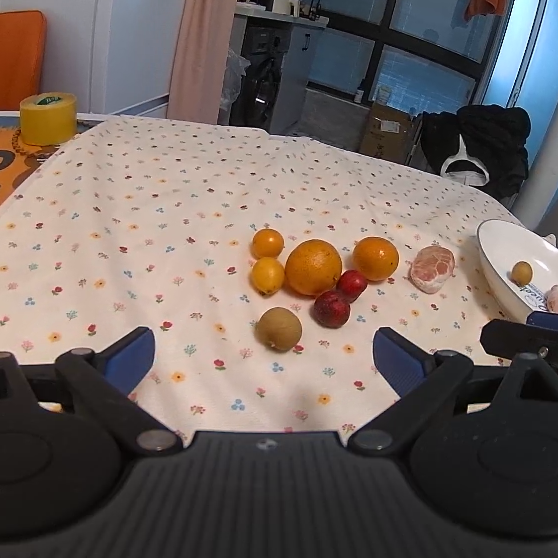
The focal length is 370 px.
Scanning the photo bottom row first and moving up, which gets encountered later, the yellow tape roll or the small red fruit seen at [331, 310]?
the yellow tape roll
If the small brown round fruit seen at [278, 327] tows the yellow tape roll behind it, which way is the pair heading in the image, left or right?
right
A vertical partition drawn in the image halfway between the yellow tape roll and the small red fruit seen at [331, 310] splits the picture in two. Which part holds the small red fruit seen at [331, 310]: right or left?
right
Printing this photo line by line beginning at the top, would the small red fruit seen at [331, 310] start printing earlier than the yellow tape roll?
no
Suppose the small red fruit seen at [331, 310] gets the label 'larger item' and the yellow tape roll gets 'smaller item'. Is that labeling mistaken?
yes
